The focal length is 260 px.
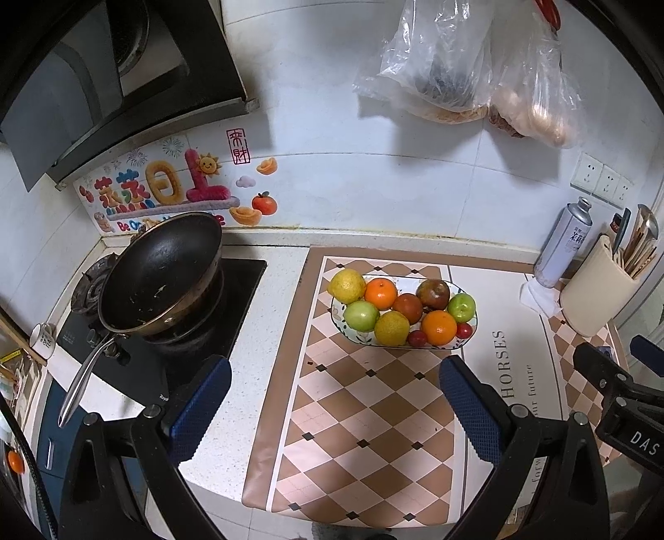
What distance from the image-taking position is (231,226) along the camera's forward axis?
618 mm

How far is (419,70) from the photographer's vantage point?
0.21 m

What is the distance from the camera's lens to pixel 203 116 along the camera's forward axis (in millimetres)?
310

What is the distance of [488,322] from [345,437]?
13.79 inches

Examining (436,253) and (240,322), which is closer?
(240,322)

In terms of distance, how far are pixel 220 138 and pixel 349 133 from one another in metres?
0.27

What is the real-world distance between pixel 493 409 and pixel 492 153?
19.42 inches

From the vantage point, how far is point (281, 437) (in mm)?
337

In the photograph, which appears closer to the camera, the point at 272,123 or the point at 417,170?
the point at 272,123

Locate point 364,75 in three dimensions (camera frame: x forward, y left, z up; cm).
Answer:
(29.7, -4.7, 31.9)

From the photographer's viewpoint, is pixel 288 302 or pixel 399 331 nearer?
pixel 399 331

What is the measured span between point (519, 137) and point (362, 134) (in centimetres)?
29.7

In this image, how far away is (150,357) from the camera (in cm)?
42.3

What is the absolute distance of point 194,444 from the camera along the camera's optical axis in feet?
0.22

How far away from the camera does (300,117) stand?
0.39m

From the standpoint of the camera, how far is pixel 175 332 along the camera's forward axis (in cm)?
39.0

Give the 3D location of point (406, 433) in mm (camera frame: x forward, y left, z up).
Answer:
(330, -111, -233)

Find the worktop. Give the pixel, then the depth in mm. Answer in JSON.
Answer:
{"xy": [266, 316], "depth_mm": 492}
